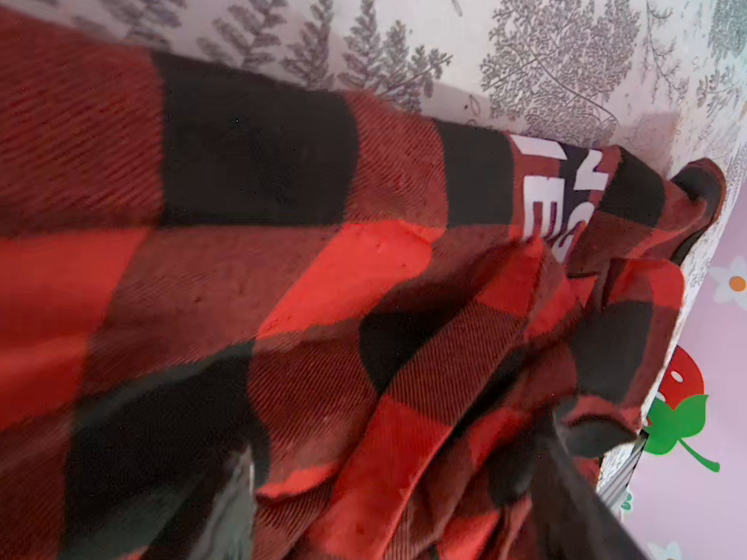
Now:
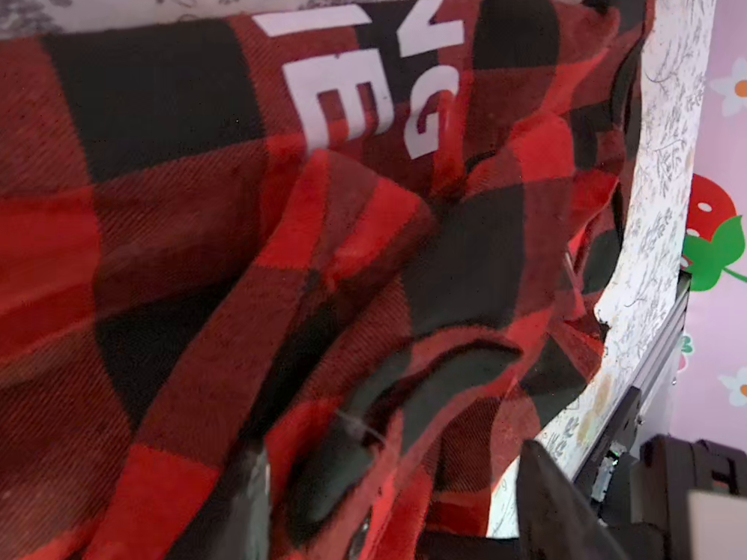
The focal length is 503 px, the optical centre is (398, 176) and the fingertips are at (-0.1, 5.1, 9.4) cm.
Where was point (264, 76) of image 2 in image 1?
[515, 181]
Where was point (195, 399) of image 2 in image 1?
[436, 379]
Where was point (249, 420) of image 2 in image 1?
[470, 406]
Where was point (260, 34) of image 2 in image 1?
[517, 150]
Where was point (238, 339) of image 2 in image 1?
[469, 348]
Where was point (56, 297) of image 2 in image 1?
[370, 292]
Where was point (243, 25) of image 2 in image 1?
[510, 141]
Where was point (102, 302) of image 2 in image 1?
[380, 303]
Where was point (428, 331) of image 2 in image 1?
[584, 390]
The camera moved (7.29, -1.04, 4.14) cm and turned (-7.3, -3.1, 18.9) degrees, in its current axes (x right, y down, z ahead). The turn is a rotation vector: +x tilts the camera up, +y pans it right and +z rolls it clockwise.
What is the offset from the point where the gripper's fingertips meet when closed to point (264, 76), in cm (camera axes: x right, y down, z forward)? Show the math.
Same point in image 1: (515, 181)
Lens distortion: small
Corrected for the turn = (515, 181) rotated by (7.3, 3.1, -18.9) degrees = (530, 74)
Shift in x = 530 - 264 = 266 px
Pixels from centre = 530 - 398 = 132 px
Depth = (focal length * move right - pixels from centre * move ahead) / shift = (503 * 7.29 - 132 * 4.14) / 266 = (3666.87 - 546.48) / 266 = 3120.39 / 266 = 11.7 cm
Right of the camera = (x - centre x) * depth / focal length = (264 - 398) * 11.7 / 503 = -3.1 cm
Down from the camera = (y - centre y) * depth / focal length = (76 - 176) * 11.7 / 503 = -2.3 cm
Offset = (right, down, depth) - fingertips = (-3.1, -2.3, 11.7) - (-0.1, 5.1, 9.4) = (-3.0, -7.4, 2.3) cm
Is that point where the fingertips would close? no
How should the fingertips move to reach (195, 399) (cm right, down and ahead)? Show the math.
Same point in image 1: (436, 379)
Lens distortion: small
Corrected for the turn = (436, 379) rotated by (7.3, 3.1, -18.9) degrees = (513, 284)
Shift in x = 513 - 195 = 318 px
Pixels from centre = 513 - 398 = 115 px
Depth = (focal length * move right - pixels from centre * move ahead) / shift = (503 * 7.29 - 115 * 4.14) / 318 = (3666.87 - 476.1) / 318 = 3190.77 / 318 = 10.0 cm
Right of the camera ~ -4.0 cm
Down from the camera ~ 4.1 cm
Offset = (right, down, depth) - fingertips = (-4.0, 4.1, 10.0) - (-0.1, 5.1, 9.4) = (-3.9, -1.0, 0.6) cm
Is that point where the fingertips would close? maybe
